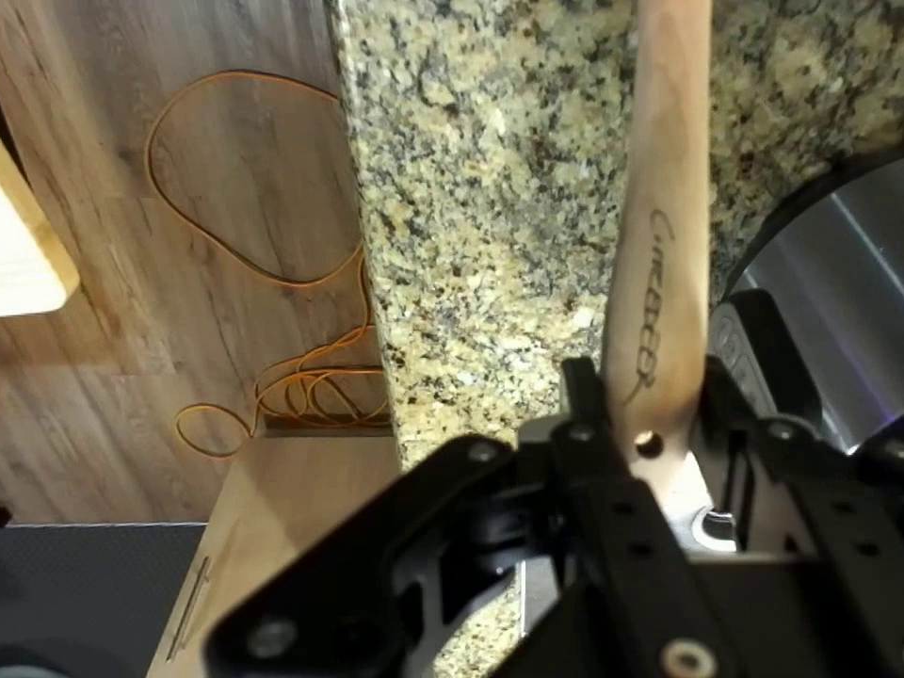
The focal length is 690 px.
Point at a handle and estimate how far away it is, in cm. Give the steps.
Location: (653, 345)
Edges: (619, 244), (708, 251)
Span in pixels = √((708 - 619)² + (251 - 244)²) = 89 px
True span ≈ 2.0 cm
Distance from the camera = focal length × true span / span in pixels = 690 × 2.0 / 89 = 15.5 cm
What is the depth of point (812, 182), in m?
0.38
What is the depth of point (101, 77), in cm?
121.1
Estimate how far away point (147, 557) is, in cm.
214.4
